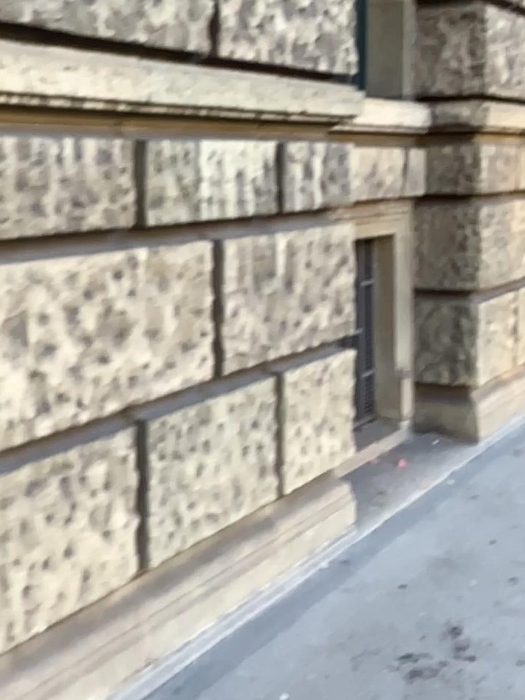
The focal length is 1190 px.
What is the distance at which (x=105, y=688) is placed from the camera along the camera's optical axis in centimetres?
334

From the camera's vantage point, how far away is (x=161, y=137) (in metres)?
3.46

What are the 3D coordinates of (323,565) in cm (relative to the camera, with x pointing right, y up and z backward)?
(22, -78, -442)

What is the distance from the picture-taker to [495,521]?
197 inches

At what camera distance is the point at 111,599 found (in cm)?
341

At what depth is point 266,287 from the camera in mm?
4121

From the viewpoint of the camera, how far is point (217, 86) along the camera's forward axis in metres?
3.67

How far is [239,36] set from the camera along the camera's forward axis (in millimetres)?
3793

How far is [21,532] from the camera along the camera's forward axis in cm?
301

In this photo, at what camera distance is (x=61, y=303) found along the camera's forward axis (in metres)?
3.05

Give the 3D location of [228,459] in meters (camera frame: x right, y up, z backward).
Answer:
(-0.11, -0.36, -3.94)

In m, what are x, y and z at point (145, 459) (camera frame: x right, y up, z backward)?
(-0.34, -0.32, -3.48)
